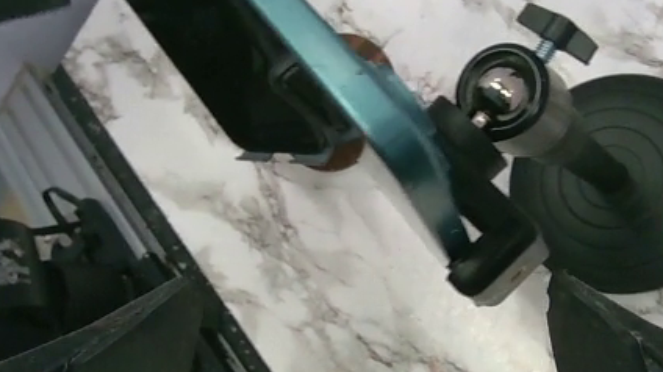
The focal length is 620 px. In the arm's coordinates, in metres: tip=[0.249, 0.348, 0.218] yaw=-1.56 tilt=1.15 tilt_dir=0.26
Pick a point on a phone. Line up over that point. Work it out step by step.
Phone: at (269, 105)
Where the gripper would land: (574, 316)
Error right in the picture: about -0.142 m
Error up in the picture: about 0.120 m
Picture right, in the arm's axes = (cos(yaw), sin(yaw)) = (cos(-1.56), sin(-1.56)) = (0.011, -1.000)
Picture up, in the arm's axes = (-sin(yaw), cos(yaw)) = (1.000, 0.011)
Move = error right * picture right + error up * picture up = -0.142 * (0.011, -1.000) + 0.120 * (1.000, 0.011) = (0.118, 0.143) m
Goal = tip + move = (0.249, 0.348) + (0.118, 0.143) = (0.367, 0.491) m
Length of the move = sqrt(0.118^2 + 0.143^2) = 0.185 m
Lined up to begin with (within 0.02 m)? 0.185 >= 0.02, so no
